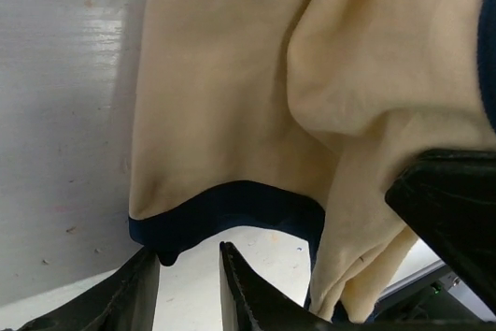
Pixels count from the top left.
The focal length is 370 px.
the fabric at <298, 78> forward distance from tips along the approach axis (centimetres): 1.6
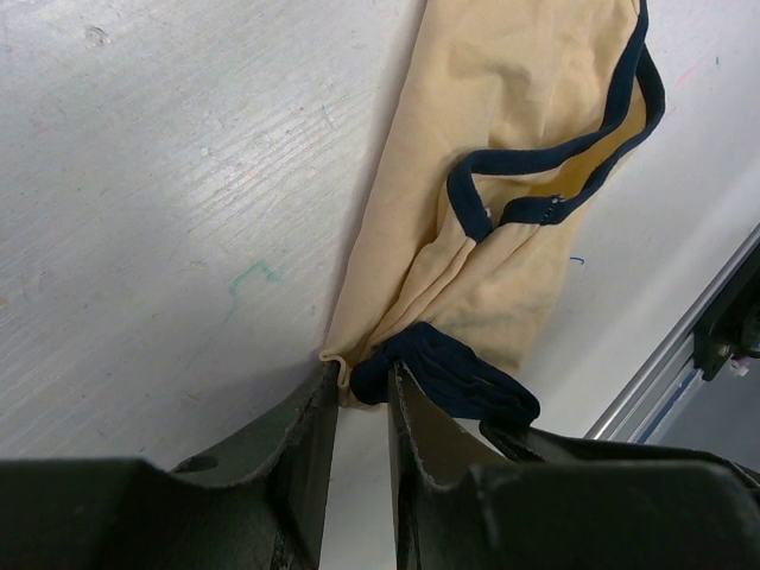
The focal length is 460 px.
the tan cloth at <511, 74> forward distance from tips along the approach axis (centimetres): 5.9
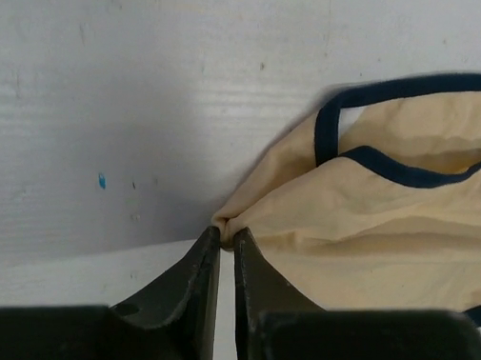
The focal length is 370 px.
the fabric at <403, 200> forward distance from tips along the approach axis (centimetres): 2.1
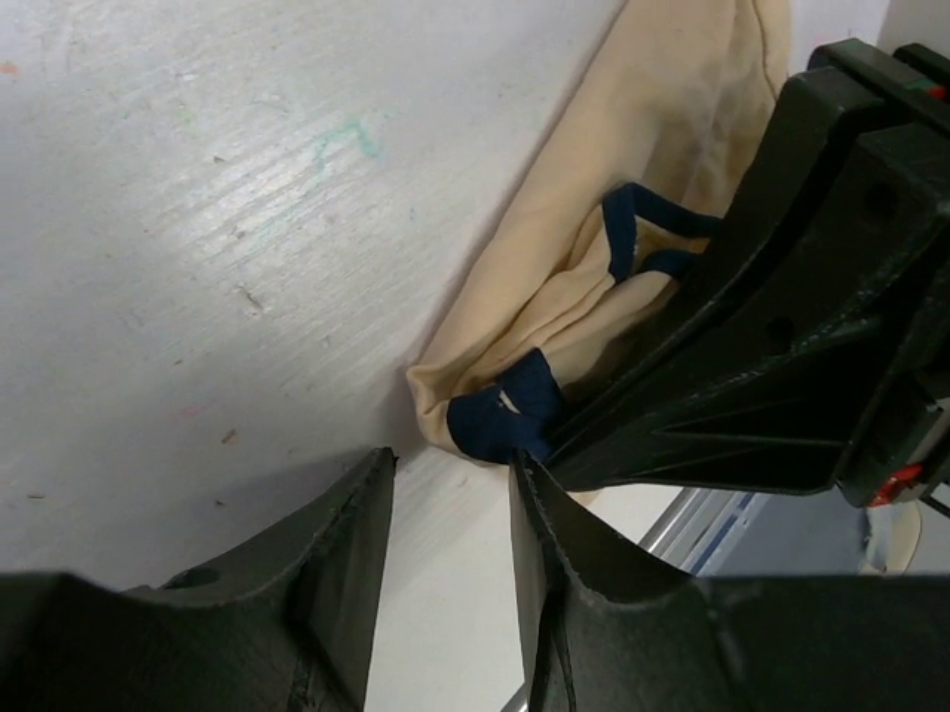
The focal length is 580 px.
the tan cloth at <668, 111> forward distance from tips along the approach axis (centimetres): 7.8
